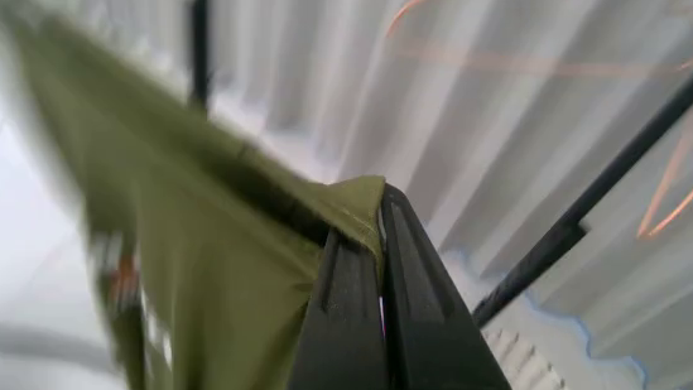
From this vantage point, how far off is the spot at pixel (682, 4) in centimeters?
about 84.3 cm

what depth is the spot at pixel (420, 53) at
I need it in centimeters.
about 120.4 cm

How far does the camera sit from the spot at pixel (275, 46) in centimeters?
about 143.4 cm

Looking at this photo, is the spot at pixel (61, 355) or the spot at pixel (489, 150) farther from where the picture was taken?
the spot at pixel (489, 150)

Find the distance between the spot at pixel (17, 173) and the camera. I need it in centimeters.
about 124.1 cm

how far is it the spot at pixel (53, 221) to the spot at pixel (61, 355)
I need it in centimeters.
about 42.5 cm

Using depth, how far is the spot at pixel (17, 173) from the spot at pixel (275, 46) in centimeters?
about 93.2 cm

